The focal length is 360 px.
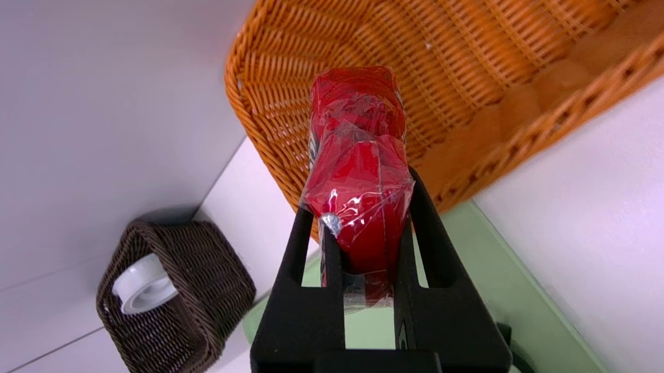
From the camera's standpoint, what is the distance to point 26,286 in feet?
1.413

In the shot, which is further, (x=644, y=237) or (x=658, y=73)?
(x=644, y=237)

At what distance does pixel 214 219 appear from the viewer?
0.517 metres

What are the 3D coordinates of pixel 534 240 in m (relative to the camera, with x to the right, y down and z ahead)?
(0.151, 0.041, 0.270)

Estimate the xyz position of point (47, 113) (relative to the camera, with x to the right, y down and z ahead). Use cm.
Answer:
(-19.9, -5.1, 24.9)

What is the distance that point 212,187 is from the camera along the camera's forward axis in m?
0.504

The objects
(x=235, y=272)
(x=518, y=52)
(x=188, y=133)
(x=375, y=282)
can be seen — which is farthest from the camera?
(x=235, y=272)

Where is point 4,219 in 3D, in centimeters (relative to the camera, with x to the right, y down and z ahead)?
(-28.8, 2.9, 31.2)

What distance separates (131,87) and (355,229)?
25.7cm

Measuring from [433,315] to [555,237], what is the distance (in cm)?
23.5

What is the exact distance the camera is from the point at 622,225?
0.236m

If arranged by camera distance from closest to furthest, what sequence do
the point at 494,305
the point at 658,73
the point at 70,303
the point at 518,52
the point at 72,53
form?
the point at 658,73, the point at 72,53, the point at 518,52, the point at 494,305, the point at 70,303

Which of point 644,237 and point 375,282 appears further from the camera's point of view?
point 644,237

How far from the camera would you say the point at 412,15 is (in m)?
0.284

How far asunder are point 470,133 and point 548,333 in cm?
16.6

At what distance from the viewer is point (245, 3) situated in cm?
27.2

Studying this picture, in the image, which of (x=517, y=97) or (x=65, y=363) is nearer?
(x=517, y=97)

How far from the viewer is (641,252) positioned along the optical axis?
233 mm

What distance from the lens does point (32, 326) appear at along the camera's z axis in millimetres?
542

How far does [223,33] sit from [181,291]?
0.914ft

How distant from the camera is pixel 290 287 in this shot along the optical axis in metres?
0.080

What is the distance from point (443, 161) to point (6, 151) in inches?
12.24

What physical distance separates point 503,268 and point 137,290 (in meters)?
0.447
